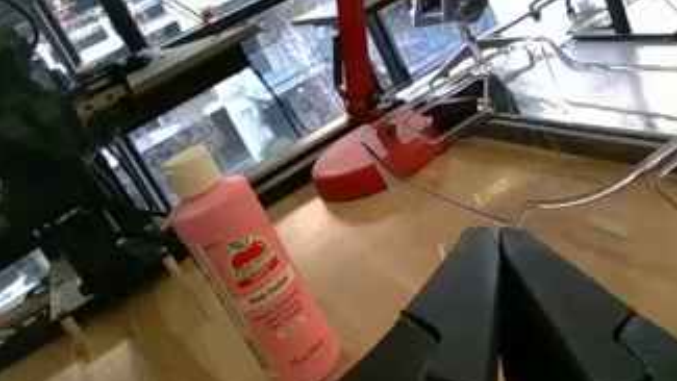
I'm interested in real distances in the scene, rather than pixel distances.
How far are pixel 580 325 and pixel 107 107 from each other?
621 millimetres

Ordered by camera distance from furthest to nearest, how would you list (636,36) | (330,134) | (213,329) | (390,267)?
(636,36) > (330,134) > (213,329) > (390,267)

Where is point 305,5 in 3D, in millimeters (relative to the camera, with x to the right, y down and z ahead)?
(-172, -1002, 3646)

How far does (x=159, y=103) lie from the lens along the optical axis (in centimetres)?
121.0

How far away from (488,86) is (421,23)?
285.3cm

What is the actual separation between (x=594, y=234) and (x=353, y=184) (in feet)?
1.126

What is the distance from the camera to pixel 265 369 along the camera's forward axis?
44.5 centimetres

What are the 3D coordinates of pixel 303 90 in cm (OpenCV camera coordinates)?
(-18.0, -54.5, 369.7)

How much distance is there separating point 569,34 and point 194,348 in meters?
3.545

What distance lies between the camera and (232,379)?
0.493 meters

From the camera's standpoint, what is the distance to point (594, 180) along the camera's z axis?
1.601 feet

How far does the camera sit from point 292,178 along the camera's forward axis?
0.796 metres

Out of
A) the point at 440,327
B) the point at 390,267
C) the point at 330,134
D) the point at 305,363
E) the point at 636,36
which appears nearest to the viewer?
the point at 440,327

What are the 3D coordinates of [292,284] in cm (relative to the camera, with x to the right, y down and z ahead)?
(-2.6, 5.6, 42.4)

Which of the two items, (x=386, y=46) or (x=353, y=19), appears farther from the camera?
(x=386, y=46)

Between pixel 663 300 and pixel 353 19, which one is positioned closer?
pixel 663 300

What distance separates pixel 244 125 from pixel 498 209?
126.48 inches

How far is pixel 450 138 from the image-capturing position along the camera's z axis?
26.90 inches

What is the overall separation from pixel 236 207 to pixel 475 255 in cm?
32.0

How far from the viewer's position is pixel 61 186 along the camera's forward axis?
0.696 meters

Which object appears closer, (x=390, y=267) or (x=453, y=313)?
(x=453, y=313)

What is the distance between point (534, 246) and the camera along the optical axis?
0.094 metres

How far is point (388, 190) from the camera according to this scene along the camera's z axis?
663 mm
